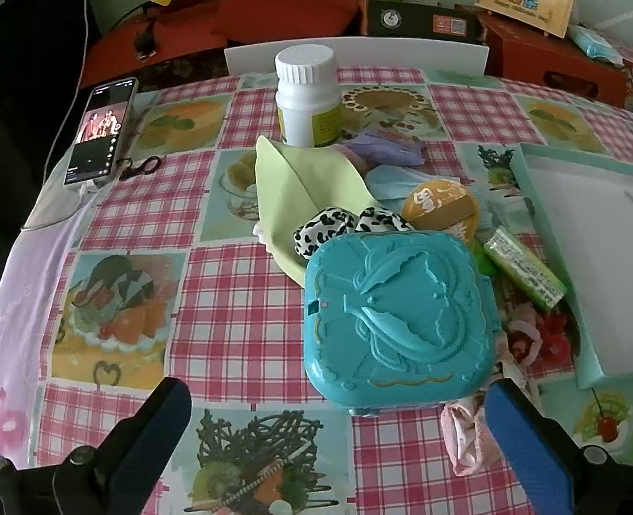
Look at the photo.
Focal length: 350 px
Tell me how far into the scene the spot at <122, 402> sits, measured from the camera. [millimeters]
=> ~200 mm
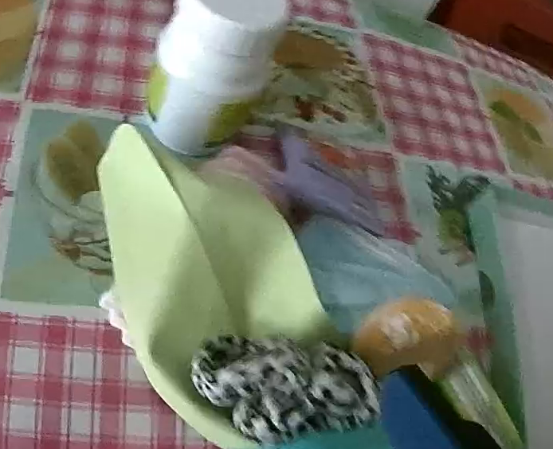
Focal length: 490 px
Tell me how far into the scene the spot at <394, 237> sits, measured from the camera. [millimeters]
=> ~299 mm
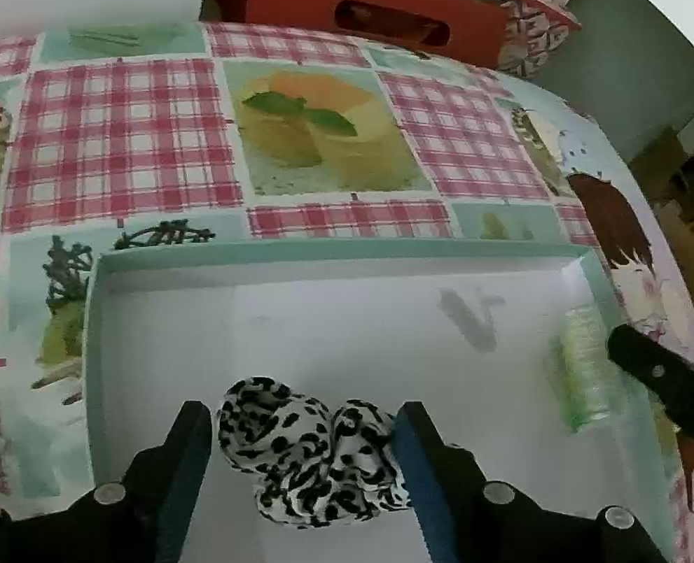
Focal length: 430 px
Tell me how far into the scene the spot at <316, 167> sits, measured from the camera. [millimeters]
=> ~233 mm
